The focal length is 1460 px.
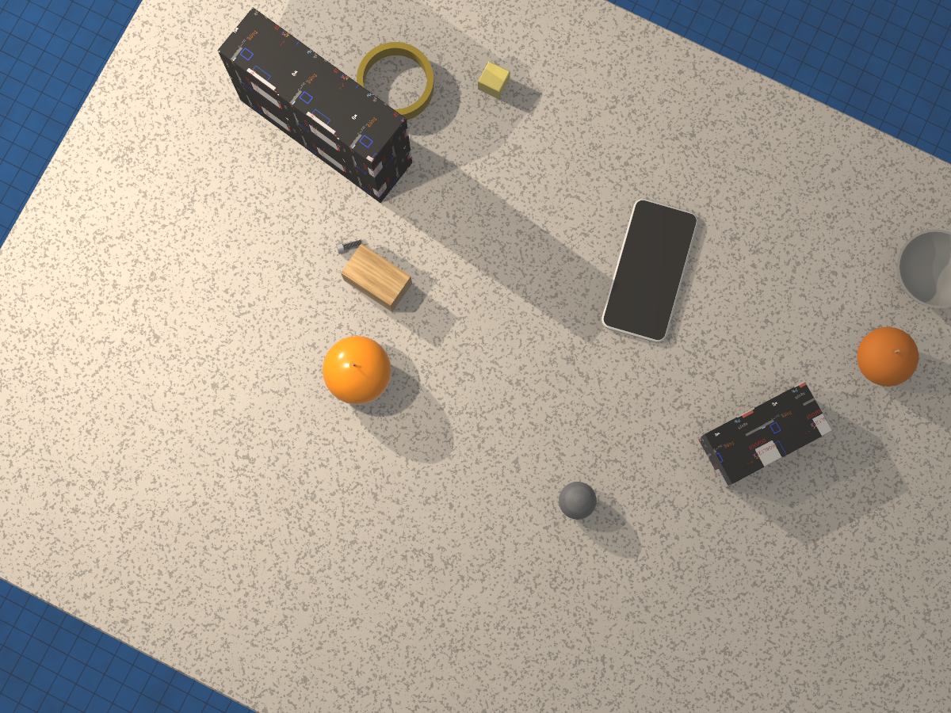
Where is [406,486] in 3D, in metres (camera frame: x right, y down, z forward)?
(-0.079, 0.148, 1.669)

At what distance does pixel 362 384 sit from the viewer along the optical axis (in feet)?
5.320

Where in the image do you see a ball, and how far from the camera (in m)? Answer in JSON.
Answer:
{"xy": [577, 500], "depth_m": 1.625}

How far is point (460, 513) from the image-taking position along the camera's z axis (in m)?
1.665

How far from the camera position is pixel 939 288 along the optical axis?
67.12 inches

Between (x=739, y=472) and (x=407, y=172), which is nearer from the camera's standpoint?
(x=739, y=472)

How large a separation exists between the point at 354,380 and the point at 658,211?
412 millimetres

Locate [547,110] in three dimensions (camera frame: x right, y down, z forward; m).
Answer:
(0.086, -0.294, 1.743)

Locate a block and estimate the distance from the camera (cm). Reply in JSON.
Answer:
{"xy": [376, 277], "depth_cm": 166.7}

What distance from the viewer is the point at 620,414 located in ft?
5.524

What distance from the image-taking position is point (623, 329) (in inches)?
66.59

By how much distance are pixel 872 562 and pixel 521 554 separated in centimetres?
39.9

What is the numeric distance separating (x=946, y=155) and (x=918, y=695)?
1309 millimetres

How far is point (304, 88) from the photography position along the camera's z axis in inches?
61.97

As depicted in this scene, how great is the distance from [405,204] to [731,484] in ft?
1.637

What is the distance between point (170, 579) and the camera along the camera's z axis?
1651 millimetres

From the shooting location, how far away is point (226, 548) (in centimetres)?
165.7
